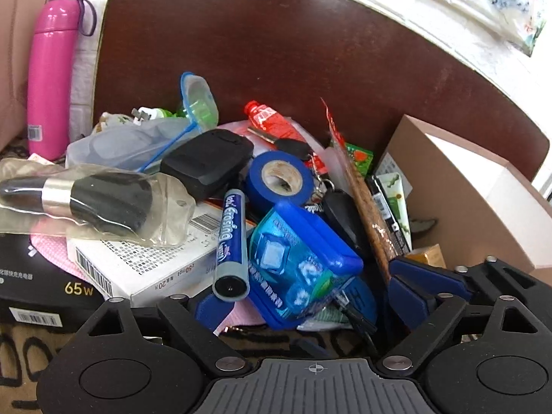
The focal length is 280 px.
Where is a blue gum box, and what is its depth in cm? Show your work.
Location: (302, 259)
Edges: (257, 225), (327, 299)
Size in the image = √((327 - 257)² + (299 - 225)²) = 102 px
Actual size ≈ 5.6 cm
Distance = focal length · actual size / size in the image = 280 · 5.6 / 102 = 15.4 cm
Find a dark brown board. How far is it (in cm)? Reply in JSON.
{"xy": [302, 49], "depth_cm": 28.9}
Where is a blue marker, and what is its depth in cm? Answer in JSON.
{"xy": [232, 243], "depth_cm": 13.7}
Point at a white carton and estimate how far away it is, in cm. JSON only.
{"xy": [142, 259], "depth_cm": 11.7}
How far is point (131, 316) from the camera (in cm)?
7.5
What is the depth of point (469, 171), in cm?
45.6
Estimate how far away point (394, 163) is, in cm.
36.2
